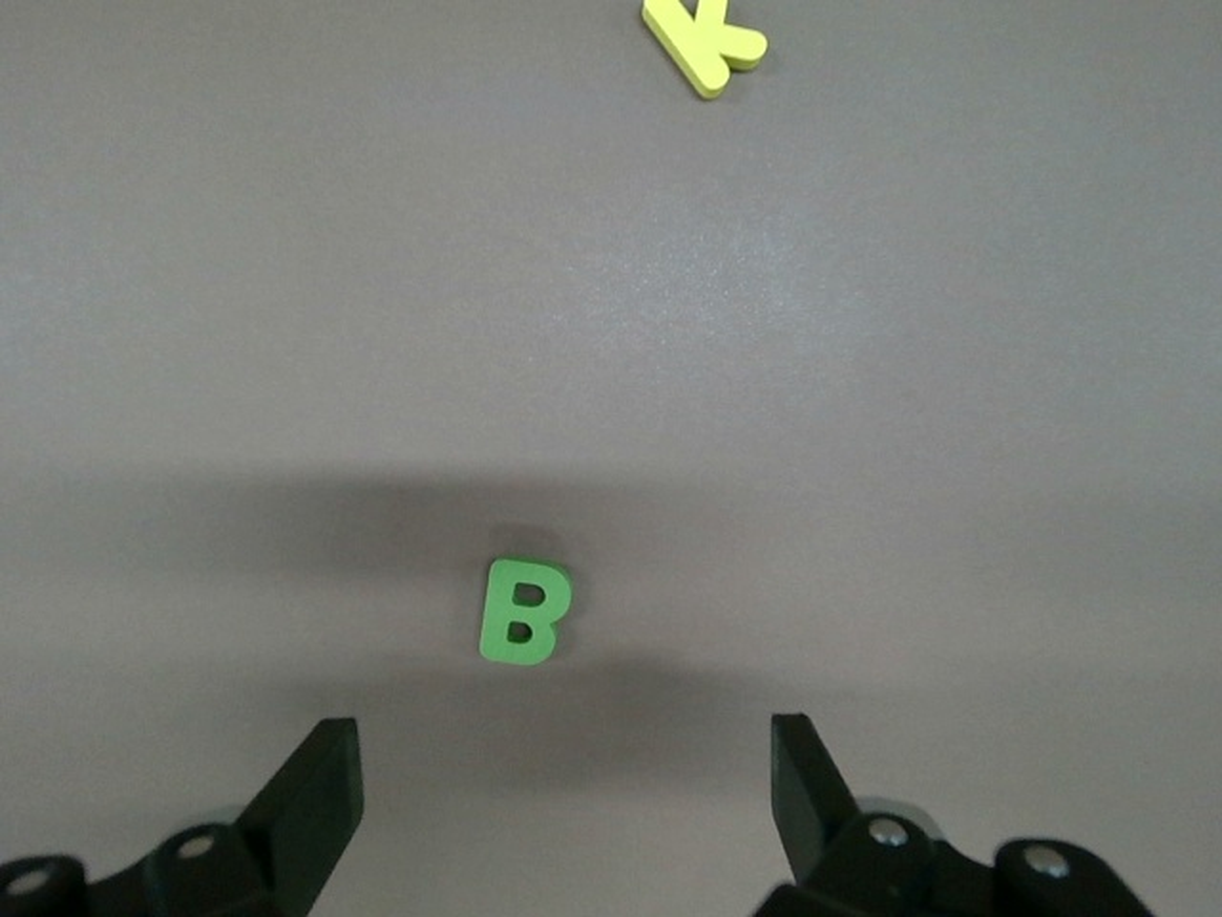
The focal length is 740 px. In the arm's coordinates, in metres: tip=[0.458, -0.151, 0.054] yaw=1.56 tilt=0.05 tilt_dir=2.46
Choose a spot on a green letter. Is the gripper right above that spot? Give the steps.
Green letter: pixel (527, 600)
Going straight down, the gripper lands at: (571, 642)
Gap right in the picture ≈ -0.013 m
Gap up in the picture ≈ 0.014 m
Picture right, in the arm's axes = (cos(yaw), sin(yaw)) = (cos(1.56), sin(1.56)) = (0.011, 1.000)
Picture up, in the arm's axes = (-sin(yaw), cos(yaw)) = (-1.000, 0.011)
Move = gap right × picture right + gap up × picture up = -0.013 × (0.011, 1.000) + 0.014 × (-1.000, 0.011) = (-0.014, -0.013) m
New position = tip + move = (0.458, -0.151) + (-0.014, -0.013) = (0.444, -0.164) m
Length of the move = √((-0.014)² + (-0.013)²) = 0.019 m
Lined up (within 0.02 m)? 0.019 < 0.02, so yes
